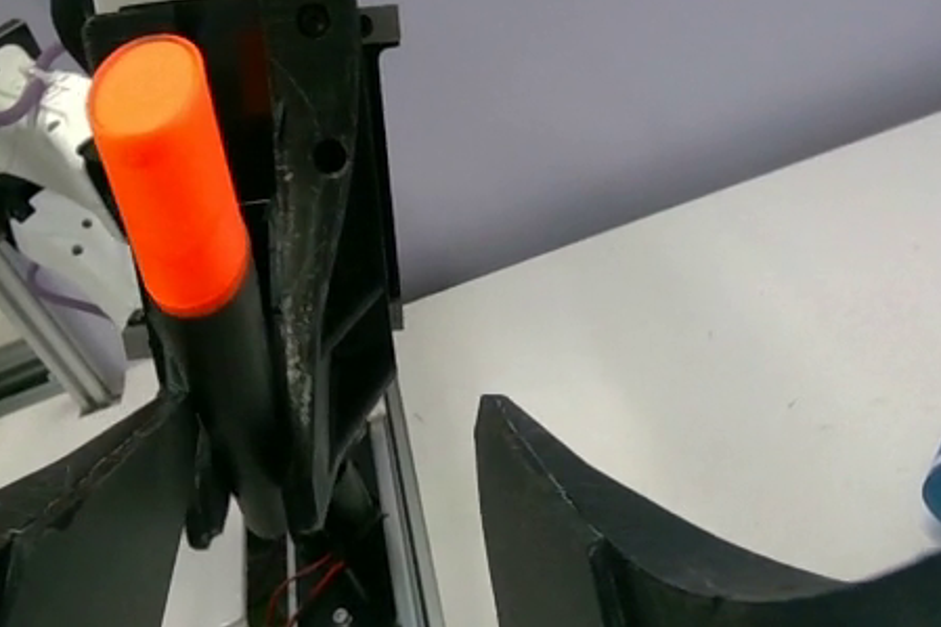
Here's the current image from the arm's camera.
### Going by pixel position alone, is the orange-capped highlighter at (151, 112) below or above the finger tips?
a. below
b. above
b

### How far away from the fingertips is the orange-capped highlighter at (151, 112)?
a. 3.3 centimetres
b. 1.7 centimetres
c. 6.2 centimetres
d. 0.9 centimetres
c

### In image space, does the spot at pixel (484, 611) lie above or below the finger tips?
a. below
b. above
a

